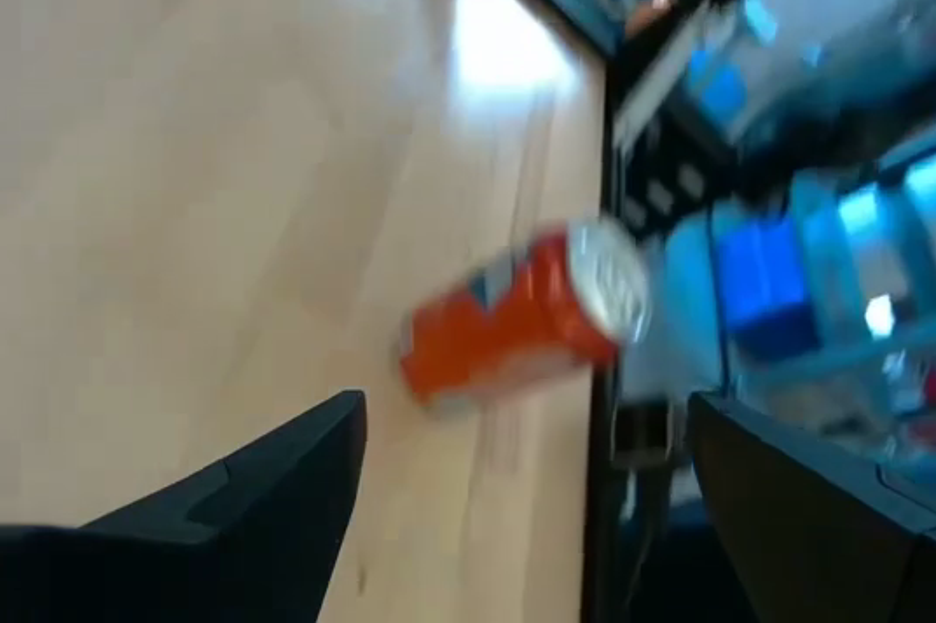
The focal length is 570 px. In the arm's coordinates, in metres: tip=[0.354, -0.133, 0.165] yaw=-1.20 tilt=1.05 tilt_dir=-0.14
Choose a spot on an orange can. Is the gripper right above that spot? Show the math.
Orange can: at (543, 314)
Where the gripper would land: (220, 523)
Offset right in the image ≈ 0.075 m
Offset up in the image ≈ 0.075 m
Image right, in the arm's axes = (cos(yaw), sin(yaw)) = (cos(-1.20), sin(-1.20)) = (0.362, -0.932)
Image up, in the arm's axes = (-sin(yaw), cos(yaw)) = (0.932, 0.362)
Move = offset right · image right + offset up · image up = 0.075 · (0.362, -0.932) + 0.075 · (0.932, 0.362) = (0.097, -0.043) m
Target = tip + move = (0.354, -0.133) + (0.097, -0.043) = (0.451, -0.176) m
Distance to move = √(0.097² + (-0.043)²) = 0.106 m
Lined up (within 0.02 m)? 0.106 ≥ 0.02, so no
